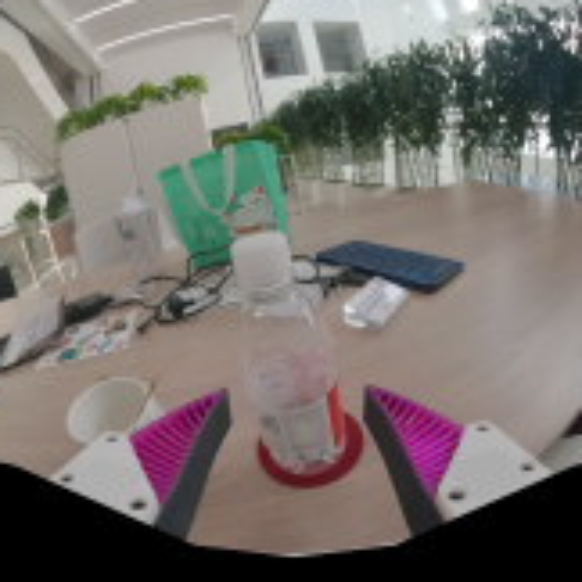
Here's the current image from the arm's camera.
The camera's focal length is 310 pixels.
Prompt: Point to the green bag.
Response: column 228, row 202

Prompt: Locate a red round coaster and estimate the distance from the camera (mm).
Response: column 314, row 472, 174mm

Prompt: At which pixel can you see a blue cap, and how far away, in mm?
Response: No blue cap visible

Prompt: At which pixel can you see the light wooden table, and how far away, in mm?
Response: column 522, row 321, 255mm

